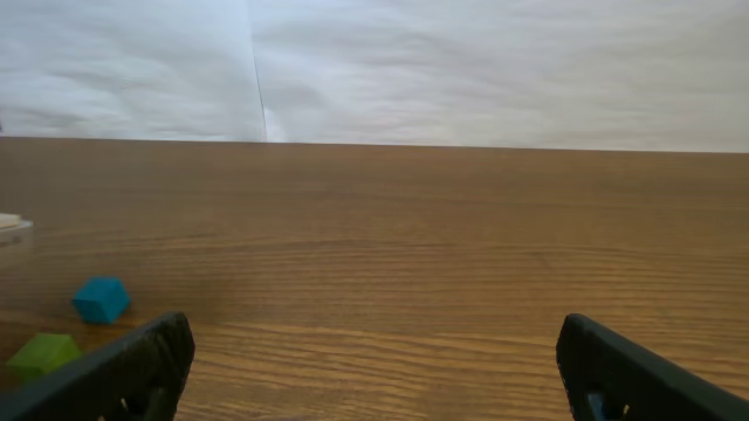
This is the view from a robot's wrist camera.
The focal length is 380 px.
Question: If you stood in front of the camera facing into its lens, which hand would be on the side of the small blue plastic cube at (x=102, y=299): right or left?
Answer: right

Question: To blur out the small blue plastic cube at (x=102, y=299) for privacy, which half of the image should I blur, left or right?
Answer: left

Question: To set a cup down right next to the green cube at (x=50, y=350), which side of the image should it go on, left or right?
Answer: left

